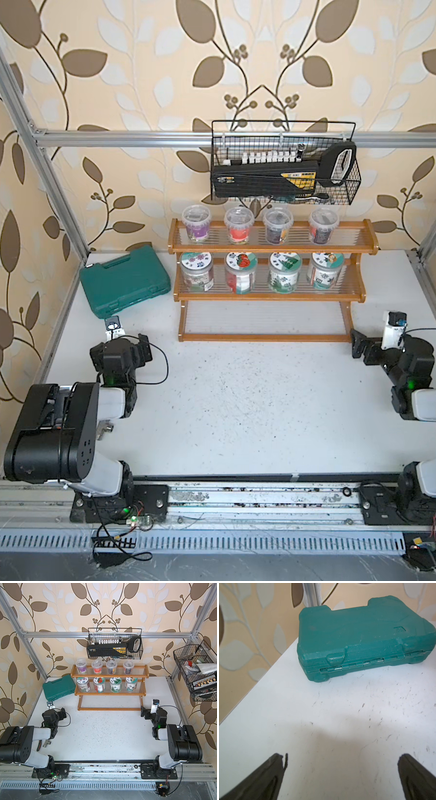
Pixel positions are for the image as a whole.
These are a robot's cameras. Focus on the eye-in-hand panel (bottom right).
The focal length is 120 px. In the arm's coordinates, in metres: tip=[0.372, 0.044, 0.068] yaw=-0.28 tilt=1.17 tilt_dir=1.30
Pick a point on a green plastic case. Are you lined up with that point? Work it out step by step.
Green plastic case: at (365, 637)
Spot straight below the gripper: (343, 772)
Offset right in the picture ≈ 0.041 m
Offset up in the picture ≈ 0.171 m
Picture right, in the arm's axes = (cos(yaw), sin(yaw)) = (cos(-0.28), sin(-0.28)) = (0.961, -0.276)
Picture up, in the arm's axes = (-sin(yaw), cos(yaw)) = (0.276, 0.961)
Move = offset right × picture right + offset up × picture up = 0.041 × (0.961, -0.276) + 0.171 × (0.276, 0.961) = (0.087, 0.153) m
New position = tip + move = (0.372, 0.044) + (0.087, 0.153) = (0.459, 0.197) m
Distance to move = √(0.087² + 0.153²) = 0.176 m
Lined up (within 0.02 m)? 0.176 ≥ 0.02, so no
